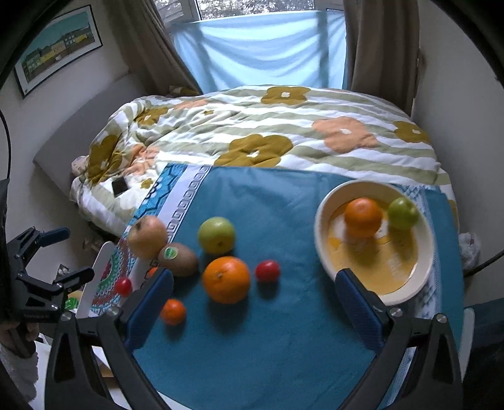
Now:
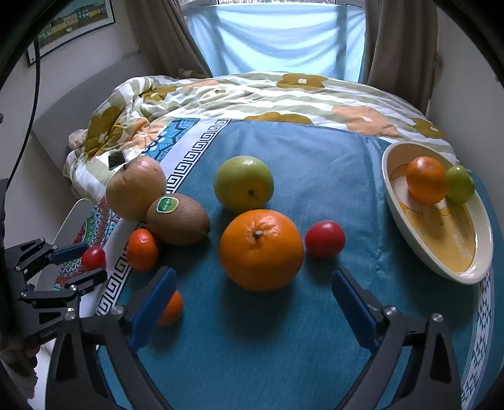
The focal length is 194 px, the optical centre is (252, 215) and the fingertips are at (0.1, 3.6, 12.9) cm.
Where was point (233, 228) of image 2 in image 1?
[208, 270]
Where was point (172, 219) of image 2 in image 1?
[174, 262]
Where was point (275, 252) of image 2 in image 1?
[230, 285]
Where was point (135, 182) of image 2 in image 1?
[147, 238]
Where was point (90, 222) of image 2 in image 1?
[114, 258]
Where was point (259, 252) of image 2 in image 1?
[221, 284]
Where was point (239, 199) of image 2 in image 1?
[213, 247]
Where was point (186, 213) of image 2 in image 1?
[183, 258]
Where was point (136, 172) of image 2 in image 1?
[146, 232]
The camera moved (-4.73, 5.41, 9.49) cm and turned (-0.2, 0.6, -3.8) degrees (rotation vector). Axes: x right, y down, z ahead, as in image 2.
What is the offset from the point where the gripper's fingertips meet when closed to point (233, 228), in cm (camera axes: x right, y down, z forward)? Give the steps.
Match in image 1: (208, 270)
Lens distortion: too large to triangulate
Depth ≈ 13.0 cm
Right of the camera = (x - centre x) × depth / focal length = (233 - 252) × 13.0 / 194 = -1.3 cm
Down from the camera = (y - centre y) × depth / focal length = (228 - 215) × 13.0 / 194 = 0.9 cm
Offset = (right, down, depth) - fingertips = (-1.3, 0.9, 13.0) - (0.1, 3.6, 12.9) = (-1.4, -2.7, 0.1) cm
Would the fingertips close on that exact spot? no
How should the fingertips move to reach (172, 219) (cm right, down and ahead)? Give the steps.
Match in image 1: (174, 262)
Lens distortion: too large to triangulate
Depth ≈ 15.3 cm
Right of the camera ≈ -6.7 cm
Down from the camera ≈ 0.3 cm
Offset = (right, down, depth) - fingertips = (-6.7, 0.3, 15.3) - (0.1, 3.6, 12.9) = (-6.8, -3.3, 2.4) cm
Would the fingertips close on that exact spot? no
